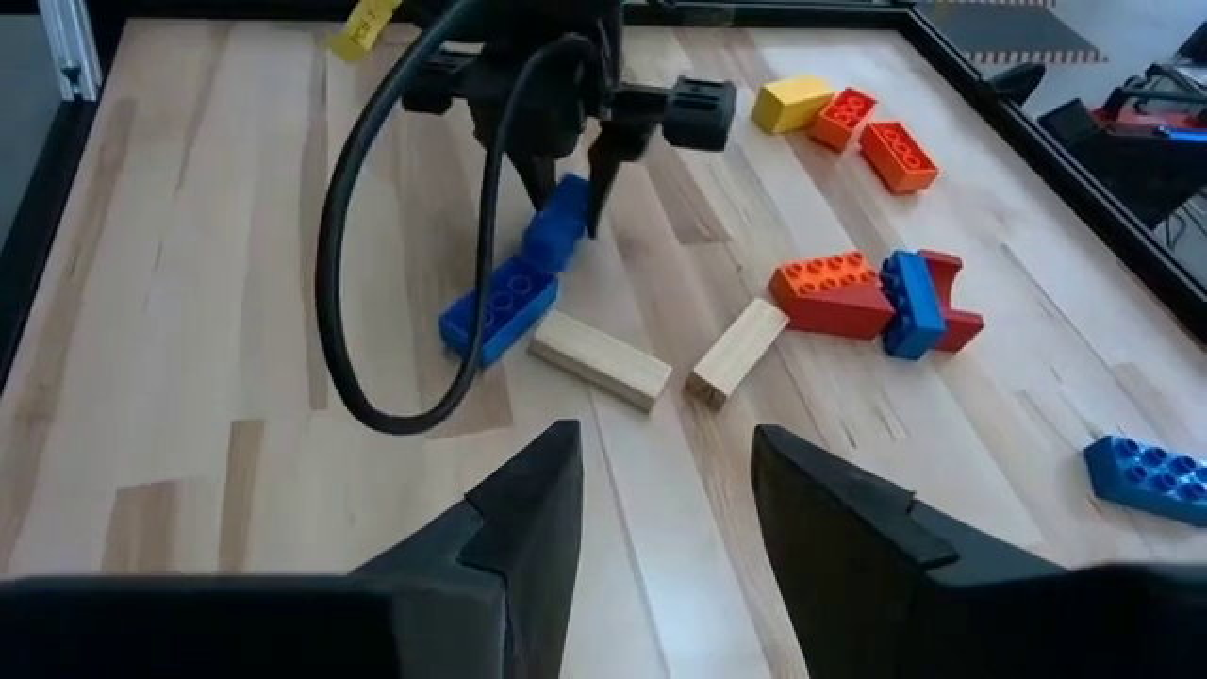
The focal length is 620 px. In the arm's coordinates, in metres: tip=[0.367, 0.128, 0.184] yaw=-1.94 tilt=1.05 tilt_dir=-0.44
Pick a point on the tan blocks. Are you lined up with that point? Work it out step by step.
Tan blocks: pixel (602, 359)
Spot straight below the gripper: (587, 666)
Error right in the picture ≈ 0.002 m
Error up in the picture ≈ 0.145 m
Picture right, in the arm's axes = (cos(yaw), sin(yaw)) = (cos(-1.94), sin(-1.94)) = (-0.361, -0.933)
Picture up, in the arm's axes = (-sin(yaw), cos(yaw)) = (0.933, -0.361)
Move = error right · picture right + error up · picture up = 0.002 · (-0.361, -0.933) + 0.145 · (0.933, -0.361) = (0.135, -0.054) m
Goal = tip + move = (0.367, 0.128) + (0.135, -0.054) = (0.502, 0.074) m
Distance to move = √(0.135² + (-0.054)²) = 0.145 m
Lined up (within 0.02 m)? 0.145 ≥ 0.02, so no
